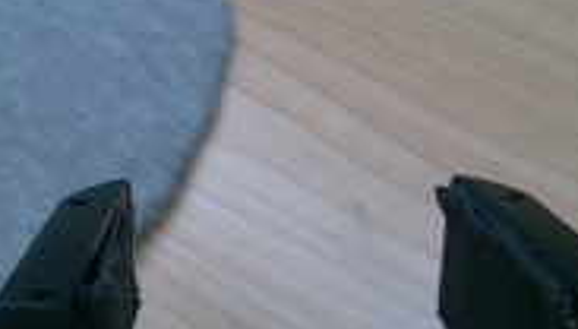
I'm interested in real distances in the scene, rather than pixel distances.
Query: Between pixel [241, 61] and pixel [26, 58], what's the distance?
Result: 6.3 cm
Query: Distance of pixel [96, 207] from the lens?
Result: 9.2 cm
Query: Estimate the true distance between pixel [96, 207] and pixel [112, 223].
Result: 0.3 cm
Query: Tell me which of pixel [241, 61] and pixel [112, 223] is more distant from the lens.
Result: Pixel [241, 61]
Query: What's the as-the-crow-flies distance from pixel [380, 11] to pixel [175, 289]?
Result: 10.5 cm
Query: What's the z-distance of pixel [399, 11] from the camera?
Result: 21.0 cm
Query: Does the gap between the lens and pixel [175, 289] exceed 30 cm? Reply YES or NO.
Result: NO
